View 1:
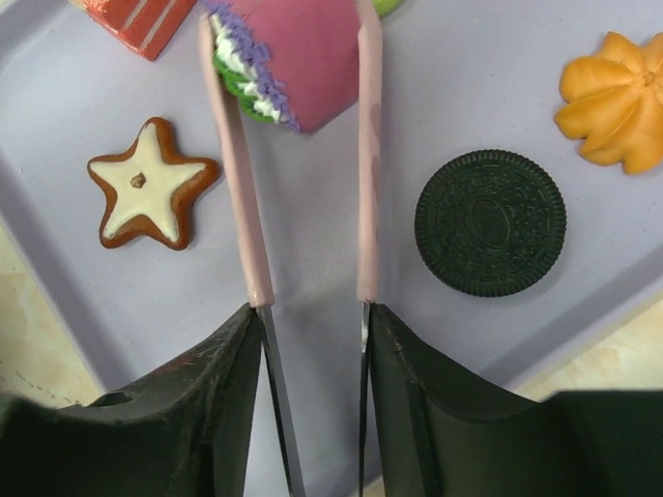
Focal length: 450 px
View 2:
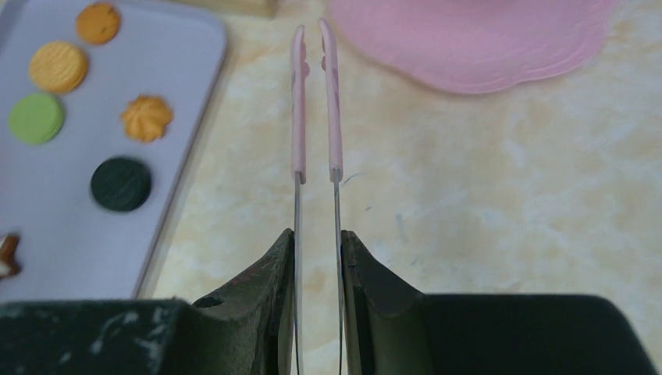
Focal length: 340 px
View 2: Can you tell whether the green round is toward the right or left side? Left.
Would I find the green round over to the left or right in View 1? Right.
